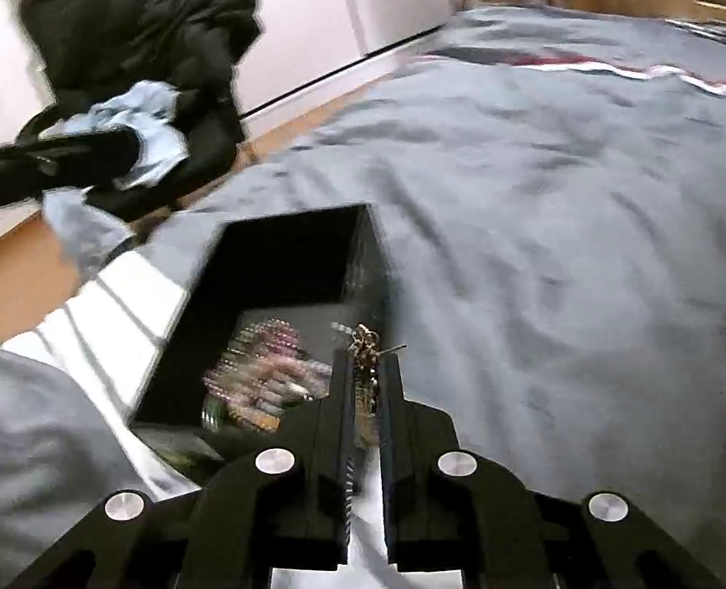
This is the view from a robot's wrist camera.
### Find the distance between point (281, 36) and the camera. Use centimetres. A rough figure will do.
The depth is 197cm.

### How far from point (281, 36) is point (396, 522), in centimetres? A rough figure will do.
Around 228cm.

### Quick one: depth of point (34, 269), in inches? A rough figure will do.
The depth is 70in.

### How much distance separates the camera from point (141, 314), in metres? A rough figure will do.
The depth is 0.39m.

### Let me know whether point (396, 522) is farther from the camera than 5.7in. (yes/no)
no

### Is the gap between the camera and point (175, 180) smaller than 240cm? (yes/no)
yes

